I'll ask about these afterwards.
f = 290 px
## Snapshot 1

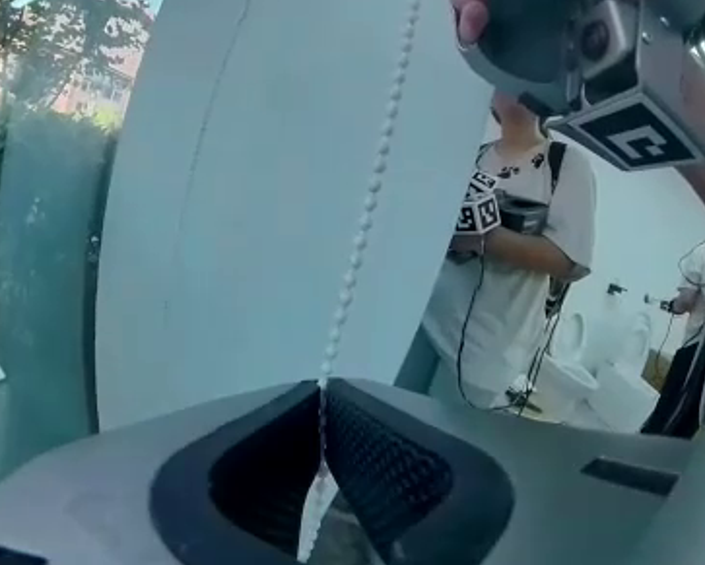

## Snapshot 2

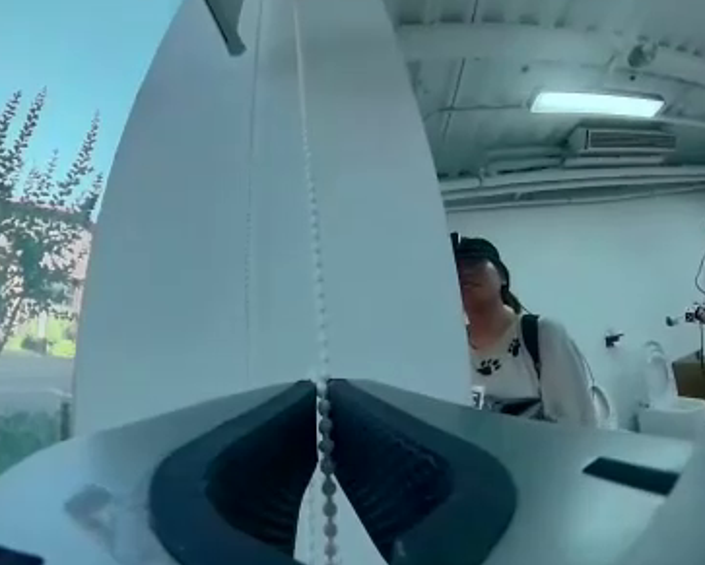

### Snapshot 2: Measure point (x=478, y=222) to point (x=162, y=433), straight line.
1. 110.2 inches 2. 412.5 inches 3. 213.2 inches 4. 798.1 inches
1

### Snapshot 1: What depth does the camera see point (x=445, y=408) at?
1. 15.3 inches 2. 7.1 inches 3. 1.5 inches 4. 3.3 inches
4

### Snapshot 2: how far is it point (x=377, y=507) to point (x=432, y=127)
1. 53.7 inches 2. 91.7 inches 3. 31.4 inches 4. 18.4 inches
2

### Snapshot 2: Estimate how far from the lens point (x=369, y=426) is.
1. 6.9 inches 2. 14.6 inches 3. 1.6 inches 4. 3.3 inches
4

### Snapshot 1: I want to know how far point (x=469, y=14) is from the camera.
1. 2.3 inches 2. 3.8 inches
2

